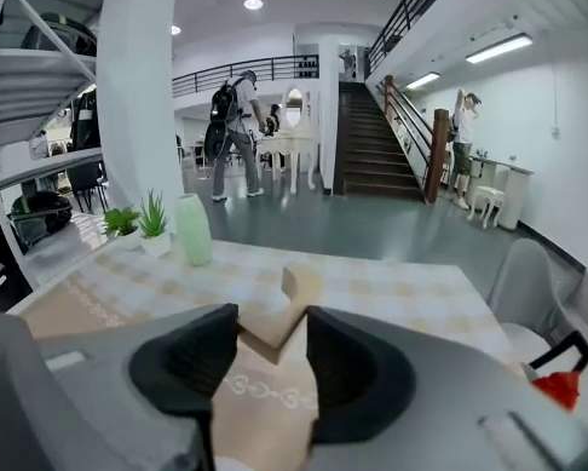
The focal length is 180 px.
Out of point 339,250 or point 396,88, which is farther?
point 396,88

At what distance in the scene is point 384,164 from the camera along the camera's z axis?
105.55 inches

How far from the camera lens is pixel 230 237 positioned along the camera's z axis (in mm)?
1553

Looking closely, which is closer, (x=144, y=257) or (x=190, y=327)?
(x=190, y=327)

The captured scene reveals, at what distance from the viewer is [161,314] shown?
20.4 cm

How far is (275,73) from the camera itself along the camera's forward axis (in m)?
4.26

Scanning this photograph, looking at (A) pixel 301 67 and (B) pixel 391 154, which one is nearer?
(B) pixel 391 154

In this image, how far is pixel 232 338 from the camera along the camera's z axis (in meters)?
0.09

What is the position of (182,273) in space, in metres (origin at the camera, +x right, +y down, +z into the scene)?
(-0.193, 0.069, 0.282)

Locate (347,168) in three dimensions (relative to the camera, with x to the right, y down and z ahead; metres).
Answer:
(0.838, -1.001, 2.645)

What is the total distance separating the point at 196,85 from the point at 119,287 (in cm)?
688.4

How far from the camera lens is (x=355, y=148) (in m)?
2.88

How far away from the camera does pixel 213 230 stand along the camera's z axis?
1.66m

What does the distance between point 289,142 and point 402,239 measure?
5.799 feet

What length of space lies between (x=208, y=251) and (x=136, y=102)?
2.073 feet

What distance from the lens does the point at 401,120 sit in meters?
2.85

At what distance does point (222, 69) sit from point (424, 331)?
22.798ft

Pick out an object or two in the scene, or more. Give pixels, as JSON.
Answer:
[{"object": "block", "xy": [282, 312]}]
